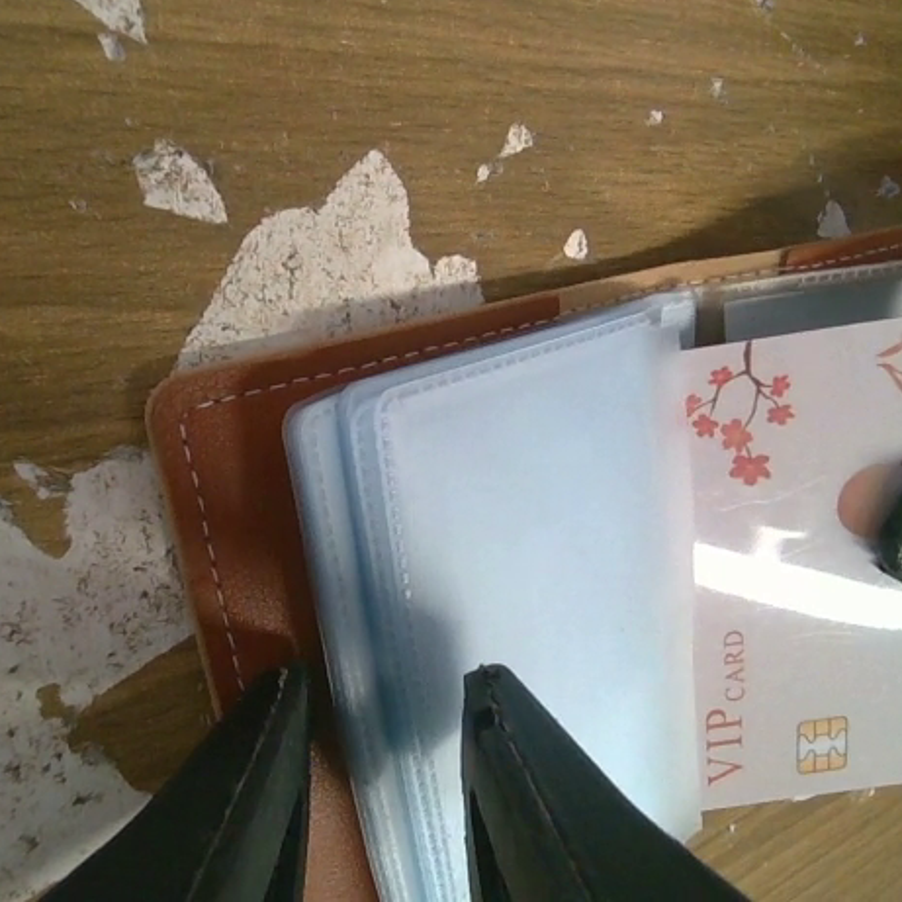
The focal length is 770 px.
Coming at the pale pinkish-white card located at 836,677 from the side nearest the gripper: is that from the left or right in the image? Left
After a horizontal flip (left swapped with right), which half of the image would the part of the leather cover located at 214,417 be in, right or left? Right
